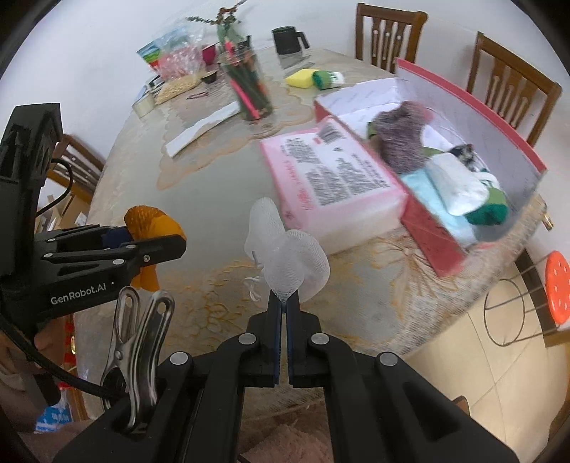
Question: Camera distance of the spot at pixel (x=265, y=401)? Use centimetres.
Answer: 15.1 centimetres

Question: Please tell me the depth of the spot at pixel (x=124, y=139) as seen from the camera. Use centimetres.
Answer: 54.0 centimetres

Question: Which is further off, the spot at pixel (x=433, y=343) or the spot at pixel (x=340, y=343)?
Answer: the spot at pixel (x=433, y=343)

